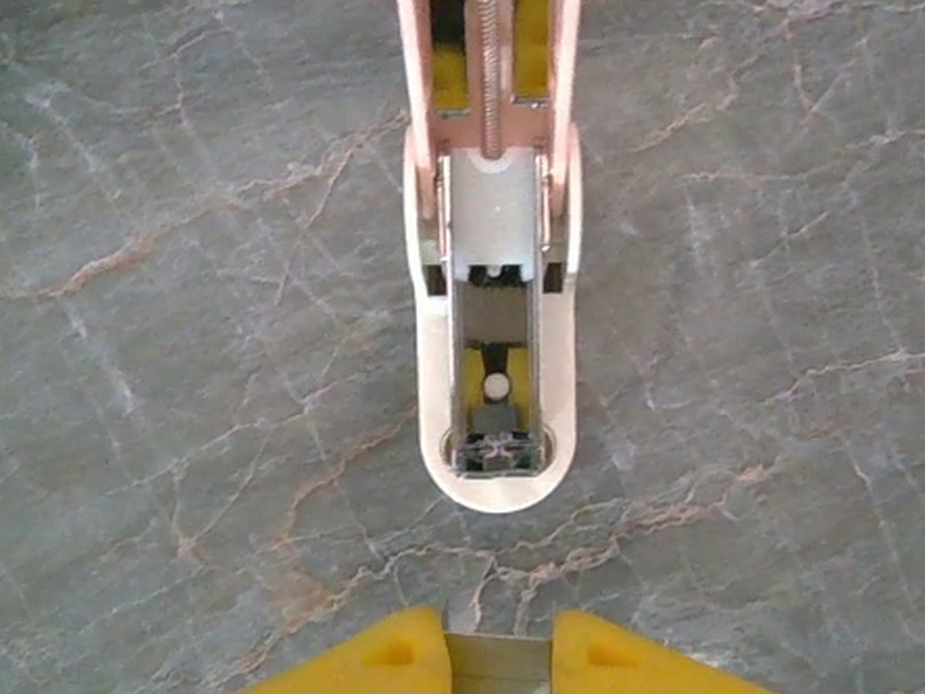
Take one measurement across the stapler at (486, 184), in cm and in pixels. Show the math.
Actual size ≈ 2.6 cm
Endpoints: (405, 184), (580, 184)
Size in the image = 580 − 405 = 175 px
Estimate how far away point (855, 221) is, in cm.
14.9
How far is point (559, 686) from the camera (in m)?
0.073
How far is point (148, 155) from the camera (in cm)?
14.6
